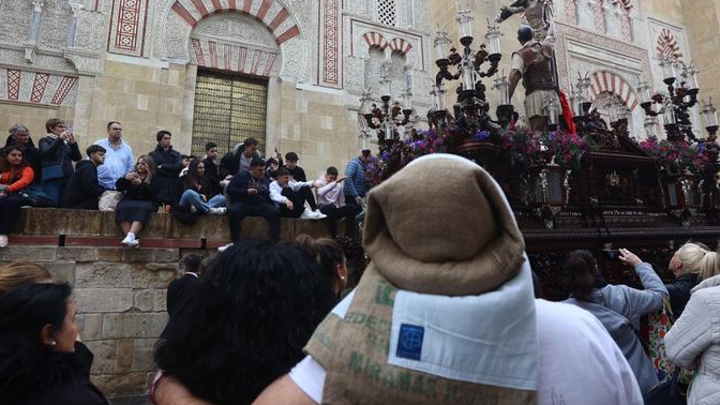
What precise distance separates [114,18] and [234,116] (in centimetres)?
253

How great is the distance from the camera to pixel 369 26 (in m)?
9.42

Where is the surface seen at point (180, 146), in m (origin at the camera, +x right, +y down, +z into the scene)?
(-3.08, -0.96, 7.42)

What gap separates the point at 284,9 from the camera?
8677 mm

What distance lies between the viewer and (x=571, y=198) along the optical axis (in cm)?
447

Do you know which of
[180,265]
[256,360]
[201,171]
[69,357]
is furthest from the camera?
[201,171]

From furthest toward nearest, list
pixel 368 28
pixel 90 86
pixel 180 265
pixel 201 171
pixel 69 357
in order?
pixel 368 28, pixel 90 86, pixel 201 171, pixel 180 265, pixel 69 357

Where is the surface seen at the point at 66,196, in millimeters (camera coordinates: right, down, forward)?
(-3063, -62, 4487)

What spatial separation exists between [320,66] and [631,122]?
8.57m

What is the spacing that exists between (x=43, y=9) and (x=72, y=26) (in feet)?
1.65

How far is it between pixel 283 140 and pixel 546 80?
4677 millimetres

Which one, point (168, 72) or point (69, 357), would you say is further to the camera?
point (168, 72)

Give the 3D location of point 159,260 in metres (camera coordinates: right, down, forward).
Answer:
(-2.13, 0.61, 4.61)

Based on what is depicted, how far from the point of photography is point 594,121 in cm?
495

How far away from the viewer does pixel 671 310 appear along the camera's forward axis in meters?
2.74

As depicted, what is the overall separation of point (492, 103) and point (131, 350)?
25.8 feet

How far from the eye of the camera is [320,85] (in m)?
8.66

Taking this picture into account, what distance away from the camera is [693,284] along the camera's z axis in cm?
274

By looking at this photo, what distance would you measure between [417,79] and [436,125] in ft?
18.3

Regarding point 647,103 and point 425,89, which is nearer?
point 647,103

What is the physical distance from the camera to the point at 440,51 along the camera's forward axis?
511cm

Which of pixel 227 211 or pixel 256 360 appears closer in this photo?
pixel 256 360

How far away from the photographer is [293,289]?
1.01m
